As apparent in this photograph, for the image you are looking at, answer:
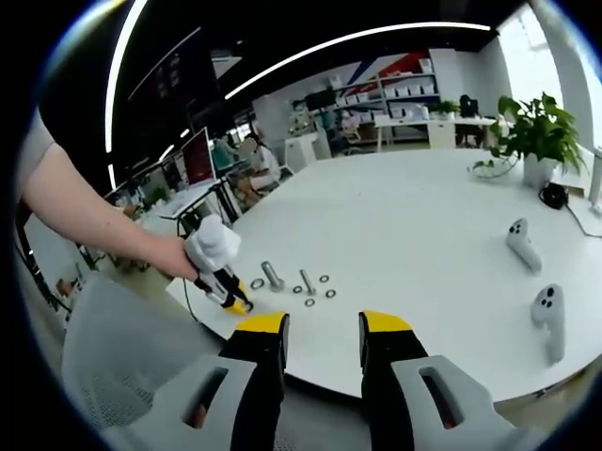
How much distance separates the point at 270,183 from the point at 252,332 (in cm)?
293.4

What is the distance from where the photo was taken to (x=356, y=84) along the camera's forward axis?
444.7cm

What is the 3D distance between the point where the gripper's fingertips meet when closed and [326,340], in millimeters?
185

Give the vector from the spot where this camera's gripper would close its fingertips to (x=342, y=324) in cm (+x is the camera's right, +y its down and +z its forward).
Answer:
(3.1, 10.0, 15.9)

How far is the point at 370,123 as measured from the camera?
16.001ft

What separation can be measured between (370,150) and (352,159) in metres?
3.77

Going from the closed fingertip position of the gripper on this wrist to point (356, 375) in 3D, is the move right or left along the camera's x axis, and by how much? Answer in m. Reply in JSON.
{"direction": "right", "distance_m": 0.043}

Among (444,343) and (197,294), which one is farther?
(197,294)

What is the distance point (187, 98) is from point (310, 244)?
460.0 centimetres

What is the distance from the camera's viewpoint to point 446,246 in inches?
13.84

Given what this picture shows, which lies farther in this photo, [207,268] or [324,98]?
[324,98]

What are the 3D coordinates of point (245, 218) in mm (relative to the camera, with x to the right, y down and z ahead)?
(-293, -33, 797)

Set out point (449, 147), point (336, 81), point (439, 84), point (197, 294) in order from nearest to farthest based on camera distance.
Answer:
point (197, 294) → point (449, 147) → point (439, 84) → point (336, 81)

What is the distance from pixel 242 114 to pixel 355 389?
6.87 m

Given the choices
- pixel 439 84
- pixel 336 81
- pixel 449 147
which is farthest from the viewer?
pixel 336 81

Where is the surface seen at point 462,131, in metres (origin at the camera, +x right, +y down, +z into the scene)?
(2.572, -1.681, 2.511)

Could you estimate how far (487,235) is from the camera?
326 millimetres

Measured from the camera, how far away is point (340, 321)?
0.957 feet

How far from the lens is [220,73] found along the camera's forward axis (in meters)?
3.10

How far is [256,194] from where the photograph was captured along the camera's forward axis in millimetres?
2838

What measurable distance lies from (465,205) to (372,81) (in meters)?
5.51

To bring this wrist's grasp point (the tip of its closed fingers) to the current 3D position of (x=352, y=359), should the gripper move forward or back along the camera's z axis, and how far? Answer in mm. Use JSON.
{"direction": "forward", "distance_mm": 103}

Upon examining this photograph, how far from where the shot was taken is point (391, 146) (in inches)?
170.11

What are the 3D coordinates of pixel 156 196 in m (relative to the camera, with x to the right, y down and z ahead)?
(-2.946, -0.545, 2.780)

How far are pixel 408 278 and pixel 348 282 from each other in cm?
11.3

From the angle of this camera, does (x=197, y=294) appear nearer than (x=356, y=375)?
No

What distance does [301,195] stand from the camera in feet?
2.73
